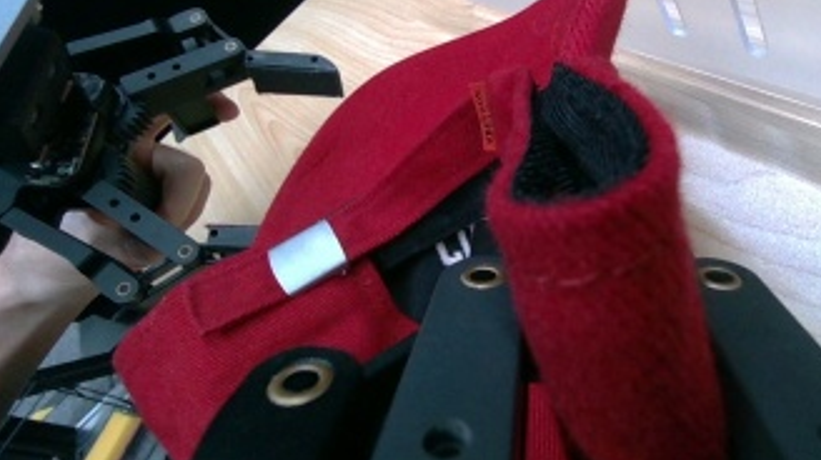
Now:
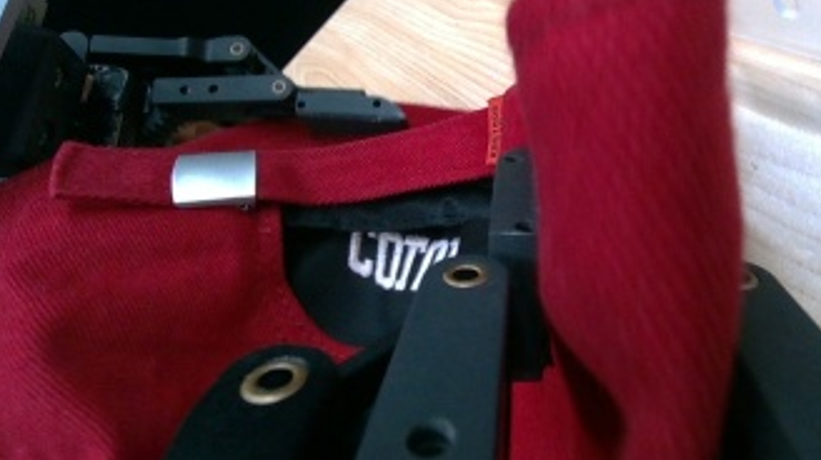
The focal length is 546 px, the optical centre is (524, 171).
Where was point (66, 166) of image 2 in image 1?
moved
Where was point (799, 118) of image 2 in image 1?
[691, 126]
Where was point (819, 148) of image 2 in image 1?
[706, 151]
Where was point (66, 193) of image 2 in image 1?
moved
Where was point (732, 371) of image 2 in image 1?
on the gripper
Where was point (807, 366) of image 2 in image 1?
on the gripper
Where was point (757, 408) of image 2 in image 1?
on the gripper
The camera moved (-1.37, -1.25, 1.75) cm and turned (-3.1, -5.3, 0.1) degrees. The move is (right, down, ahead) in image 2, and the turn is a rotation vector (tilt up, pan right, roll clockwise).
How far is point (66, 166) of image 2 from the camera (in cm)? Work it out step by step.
Match in image 1: it moved, so can't triangulate
Estimated depth ≈ 14.2 cm
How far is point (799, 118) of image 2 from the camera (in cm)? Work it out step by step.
Match in image 1: (691, 126)
Lens distortion: small
With the camera's turn undone = (691, 126) rotated by (3.1, 5.3, -0.1) degrees = (749, 94)
Parallax in x = 749 - 799 = -50 px
Pixels from centre = 749 - 524 = 225 px
Depth = (focal length × move right - pixels from centre × move ahead) / parallax = (546 × (-1.37) - 225 × 1.75) / (-50) = (-748.02 - 393.75) / (-50) = -1141.77 / (-50) = 22.8 cm
